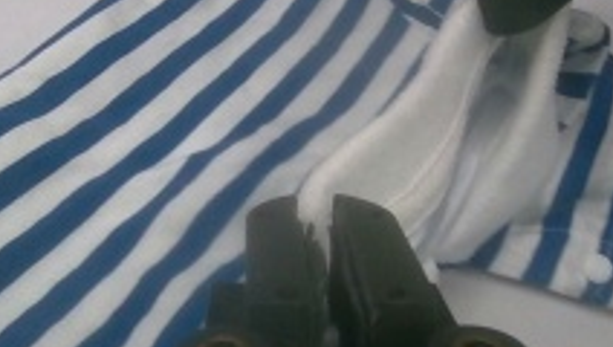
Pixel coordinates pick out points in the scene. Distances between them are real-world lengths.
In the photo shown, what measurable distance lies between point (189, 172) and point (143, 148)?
18 mm

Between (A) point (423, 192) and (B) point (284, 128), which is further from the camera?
(B) point (284, 128)

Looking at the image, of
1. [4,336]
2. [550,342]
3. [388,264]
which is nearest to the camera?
[388,264]

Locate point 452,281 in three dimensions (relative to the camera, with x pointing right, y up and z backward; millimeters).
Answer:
(44, -33, -193)

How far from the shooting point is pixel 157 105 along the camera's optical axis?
215 mm

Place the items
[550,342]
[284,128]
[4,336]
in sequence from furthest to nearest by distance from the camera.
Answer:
1. [284,128]
2. [550,342]
3. [4,336]

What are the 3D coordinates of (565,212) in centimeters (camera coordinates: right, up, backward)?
(8.2, -1.3, -20.6)

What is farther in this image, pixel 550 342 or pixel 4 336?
pixel 550 342

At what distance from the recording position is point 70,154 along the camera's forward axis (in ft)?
0.637

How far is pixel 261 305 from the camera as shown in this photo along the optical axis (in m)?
0.078

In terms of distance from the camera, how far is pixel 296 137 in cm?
21.7

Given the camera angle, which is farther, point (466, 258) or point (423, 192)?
point (466, 258)

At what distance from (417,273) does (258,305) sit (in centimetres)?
2.2

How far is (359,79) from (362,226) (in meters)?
0.152

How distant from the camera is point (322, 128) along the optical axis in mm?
222

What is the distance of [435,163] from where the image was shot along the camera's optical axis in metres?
0.166

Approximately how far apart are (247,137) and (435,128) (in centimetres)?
7.2

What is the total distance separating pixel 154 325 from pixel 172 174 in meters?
0.052

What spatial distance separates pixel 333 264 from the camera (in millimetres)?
96

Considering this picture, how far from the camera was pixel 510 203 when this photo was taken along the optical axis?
190 millimetres

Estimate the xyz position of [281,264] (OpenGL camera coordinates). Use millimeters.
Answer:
(-4, -13, -88)

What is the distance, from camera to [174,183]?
196 mm

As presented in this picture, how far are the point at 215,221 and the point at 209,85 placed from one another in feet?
0.195
